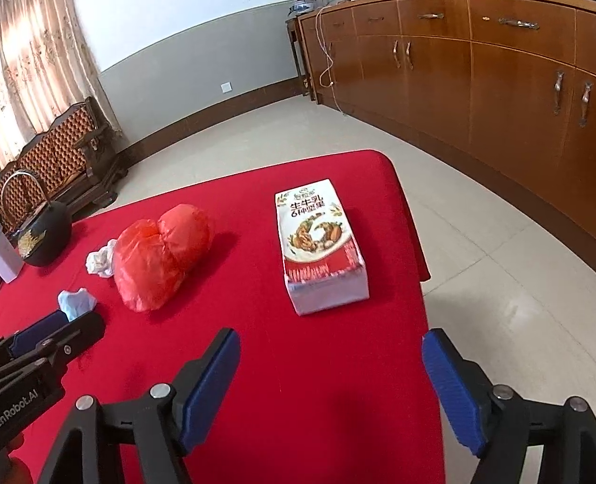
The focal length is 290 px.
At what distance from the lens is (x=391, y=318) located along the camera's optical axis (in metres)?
0.175

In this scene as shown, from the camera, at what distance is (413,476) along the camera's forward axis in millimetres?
100

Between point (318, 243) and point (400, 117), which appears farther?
point (400, 117)

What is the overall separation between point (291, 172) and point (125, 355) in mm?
278

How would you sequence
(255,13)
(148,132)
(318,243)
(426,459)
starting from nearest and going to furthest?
1. (426,459)
2. (318,243)
3. (255,13)
4. (148,132)

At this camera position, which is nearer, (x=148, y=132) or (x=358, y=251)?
(x=358, y=251)

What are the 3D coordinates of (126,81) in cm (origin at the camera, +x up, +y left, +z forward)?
(141.1, 154.7, 193.4)

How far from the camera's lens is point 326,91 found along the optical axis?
189.5cm

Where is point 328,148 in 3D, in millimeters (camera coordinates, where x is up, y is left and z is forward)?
(496, -155, 1465)

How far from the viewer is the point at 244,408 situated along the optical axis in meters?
0.155

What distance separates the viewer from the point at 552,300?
539 mm

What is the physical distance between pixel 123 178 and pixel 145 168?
28.9cm

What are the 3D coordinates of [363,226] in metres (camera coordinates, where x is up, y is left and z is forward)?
(0.014, -0.057, 0.246)

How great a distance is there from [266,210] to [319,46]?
6.126 ft

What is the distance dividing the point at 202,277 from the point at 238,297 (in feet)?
0.169

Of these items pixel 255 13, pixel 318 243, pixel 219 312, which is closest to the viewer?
pixel 318 243

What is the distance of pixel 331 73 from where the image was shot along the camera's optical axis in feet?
5.512

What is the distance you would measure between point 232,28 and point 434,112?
6.603 feet

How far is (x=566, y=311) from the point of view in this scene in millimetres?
497

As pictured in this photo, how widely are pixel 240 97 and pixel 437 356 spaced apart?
109.46 inches

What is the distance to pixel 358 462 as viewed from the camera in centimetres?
11.5

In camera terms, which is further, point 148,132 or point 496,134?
point 148,132

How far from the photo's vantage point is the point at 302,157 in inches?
57.29
